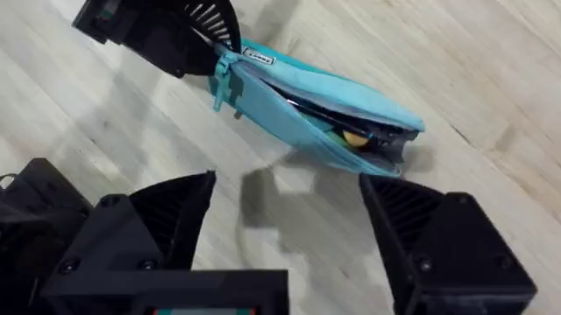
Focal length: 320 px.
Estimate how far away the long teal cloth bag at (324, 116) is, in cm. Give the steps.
Actual size: about 19.4 cm
Edges: (215, 74), (403, 147)
Size in pixels = sqrt((403 - 215)^2 + (147 - 74)^2) = 202 px
Distance = focal length * actual size / size in pixels = 320 * 19.4 / 202 = 30.7 cm
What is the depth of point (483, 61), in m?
0.368
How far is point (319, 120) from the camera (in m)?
0.310
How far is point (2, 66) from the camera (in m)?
0.425
